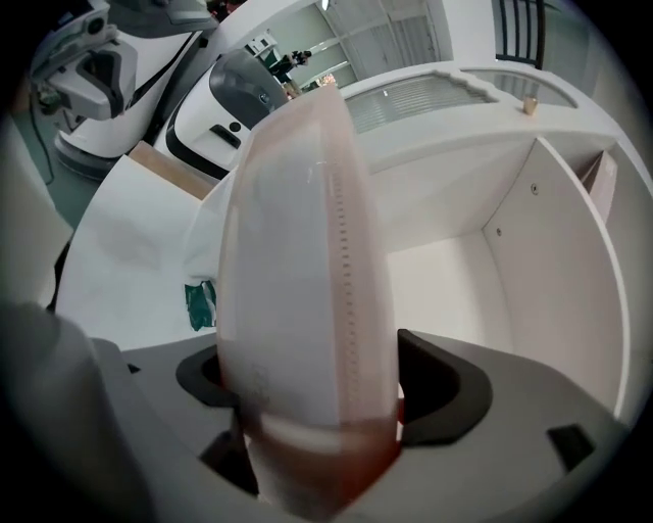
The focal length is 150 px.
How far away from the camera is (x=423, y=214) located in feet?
0.650

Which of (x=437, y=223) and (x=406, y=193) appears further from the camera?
(x=437, y=223)

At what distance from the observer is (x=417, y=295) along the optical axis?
27.1 centimetres

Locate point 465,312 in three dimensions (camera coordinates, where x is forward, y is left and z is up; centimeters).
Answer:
(22.0, -25.3, -9.7)

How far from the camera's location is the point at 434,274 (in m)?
0.267

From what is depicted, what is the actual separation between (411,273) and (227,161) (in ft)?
3.015

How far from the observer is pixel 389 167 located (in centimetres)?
13.1

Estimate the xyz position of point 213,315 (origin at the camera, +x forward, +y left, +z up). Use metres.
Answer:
(0.384, 0.338, -0.166)

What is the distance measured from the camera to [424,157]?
4.62 inches

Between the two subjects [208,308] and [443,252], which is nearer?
[443,252]

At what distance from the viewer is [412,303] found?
271 mm

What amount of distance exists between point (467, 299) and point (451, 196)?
7.67 inches

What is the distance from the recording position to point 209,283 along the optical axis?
0.405 metres

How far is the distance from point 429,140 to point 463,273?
25.5 centimetres

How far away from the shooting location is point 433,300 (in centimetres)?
25.5

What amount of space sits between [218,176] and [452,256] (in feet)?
3.193

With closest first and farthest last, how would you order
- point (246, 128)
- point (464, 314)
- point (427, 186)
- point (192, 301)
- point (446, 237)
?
1. point (427, 186)
2. point (464, 314)
3. point (446, 237)
4. point (192, 301)
5. point (246, 128)

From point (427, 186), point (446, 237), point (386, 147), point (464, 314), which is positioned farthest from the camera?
point (446, 237)

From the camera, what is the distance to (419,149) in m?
0.110

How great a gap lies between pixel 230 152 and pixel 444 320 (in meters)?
1.046

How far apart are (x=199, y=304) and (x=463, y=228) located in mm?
700

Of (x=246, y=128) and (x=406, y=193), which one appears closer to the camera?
(x=406, y=193)

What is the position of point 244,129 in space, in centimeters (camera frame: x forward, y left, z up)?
(51.6, 36.9, 57.6)
